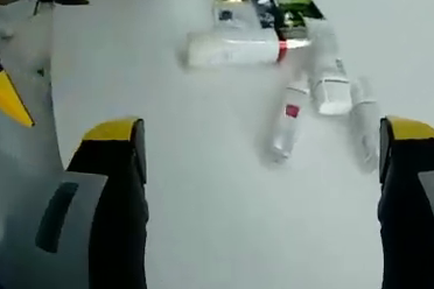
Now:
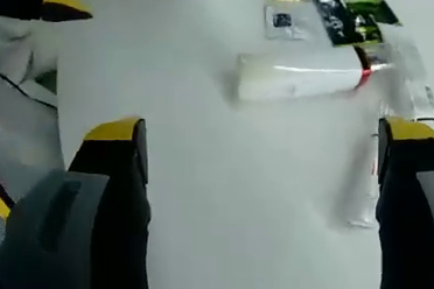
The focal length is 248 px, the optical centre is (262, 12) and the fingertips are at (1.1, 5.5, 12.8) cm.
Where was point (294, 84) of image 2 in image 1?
[228, 51]
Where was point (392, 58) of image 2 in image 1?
[311, 40]
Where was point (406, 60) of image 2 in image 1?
[323, 41]
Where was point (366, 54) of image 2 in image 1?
[284, 34]
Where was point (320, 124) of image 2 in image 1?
[251, 85]
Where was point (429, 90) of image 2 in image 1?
[340, 62]
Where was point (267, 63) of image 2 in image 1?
[209, 38]
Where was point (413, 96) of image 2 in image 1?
[325, 65]
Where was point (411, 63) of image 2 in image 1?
[327, 44]
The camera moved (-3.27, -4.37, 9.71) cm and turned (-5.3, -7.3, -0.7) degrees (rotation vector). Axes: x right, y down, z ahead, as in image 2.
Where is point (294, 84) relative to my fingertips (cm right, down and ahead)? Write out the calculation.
In image 1: (228, 51)
Lens distortion: small
With the camera's turn undone = (228, 51) rotated by (5.3, 7.3, 0.7) degrees = (260, 27)
Disparity in y = 27 − 84 = -57 px
Pixels from centre = 27 − 12 = 15 px
Depth = (focal length × move down − pixels from centre × move ahead) / disparity = (248 × (-4.37) − 15 × 9.71) / (-57) = (-1083.76 − 145.65) / (-57) = -1229.41 / (-57) = 21.6 cm
Right of the camera ≈ 2.9 cm
Down from the camera ≈ 6.5 cm
Offset = (right, down, depth) − fingertips = (2.9, 6.5, 21.6) − (1.1, 5.5, 12.8) = (1.8, 1.0, 8.8) cm
If I closed now, would that point be between the fingertips? no
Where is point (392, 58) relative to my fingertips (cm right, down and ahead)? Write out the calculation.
In image 1: (311, 40)
Lens distortion: too large to triangulate
Depth ≈ 26.3 cm
Right of the camera ≈ 15.5 cm
Down from the camera ≈ 5.5 cm
Offset = (right, down, depth) − fingertips = (15.5, 5.5, 26.3) − (1.1, 5.5, 12.8) = (14.4, 0.0, 13.5) cm
If I closed now, would that point be between the fingertips? no
